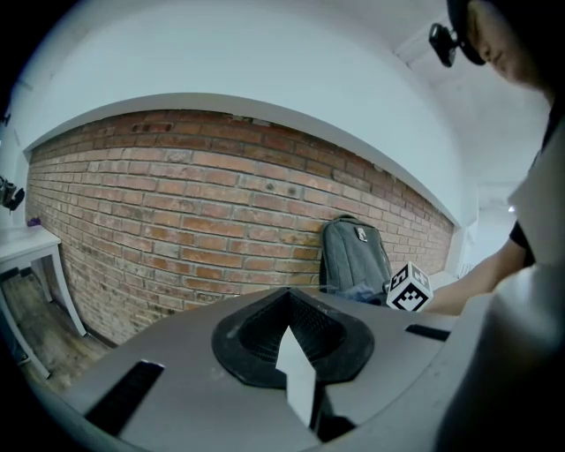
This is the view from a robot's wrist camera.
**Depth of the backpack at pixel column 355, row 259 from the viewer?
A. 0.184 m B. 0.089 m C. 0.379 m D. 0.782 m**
C

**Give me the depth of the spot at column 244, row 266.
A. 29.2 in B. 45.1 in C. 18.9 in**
C

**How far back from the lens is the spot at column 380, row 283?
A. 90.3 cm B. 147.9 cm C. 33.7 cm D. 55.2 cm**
C

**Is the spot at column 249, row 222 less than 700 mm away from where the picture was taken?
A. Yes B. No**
A

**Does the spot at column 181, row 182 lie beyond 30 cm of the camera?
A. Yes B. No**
A

